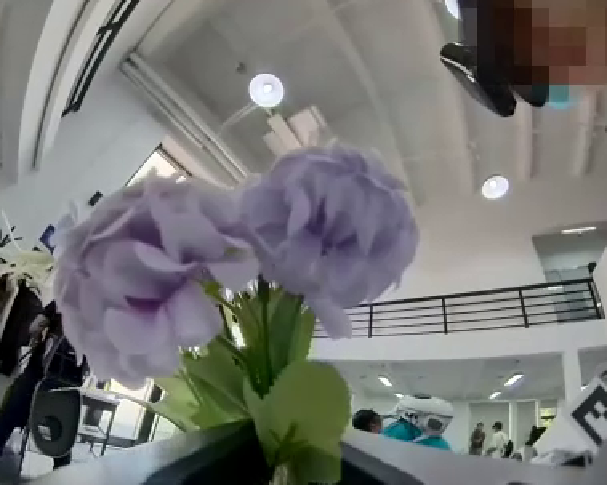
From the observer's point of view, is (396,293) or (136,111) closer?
(136,111)

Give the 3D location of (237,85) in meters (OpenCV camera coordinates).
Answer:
(-1.183, -3.119, 4.424)

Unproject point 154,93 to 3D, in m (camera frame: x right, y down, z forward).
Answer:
(-2.279, -2.541, 3.354)

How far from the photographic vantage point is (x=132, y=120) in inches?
127.20

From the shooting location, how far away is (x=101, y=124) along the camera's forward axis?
2.761 m

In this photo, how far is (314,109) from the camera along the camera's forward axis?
409.9 cm

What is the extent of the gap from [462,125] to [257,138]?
4.360 meters

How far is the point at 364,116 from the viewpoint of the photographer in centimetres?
495.2

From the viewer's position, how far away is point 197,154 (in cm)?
424.6

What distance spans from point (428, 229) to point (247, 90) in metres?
5.169

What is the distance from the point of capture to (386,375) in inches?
206.82

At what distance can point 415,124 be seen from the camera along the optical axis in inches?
196.65

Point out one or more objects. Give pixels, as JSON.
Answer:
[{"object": "blooms", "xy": [245, 252]}]

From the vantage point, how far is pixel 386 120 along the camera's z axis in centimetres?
491.1

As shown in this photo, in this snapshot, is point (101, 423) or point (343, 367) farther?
point (343, 367)

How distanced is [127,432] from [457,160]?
8.203 meters

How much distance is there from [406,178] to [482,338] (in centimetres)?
401.7

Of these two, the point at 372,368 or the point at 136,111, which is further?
the point at 372,368
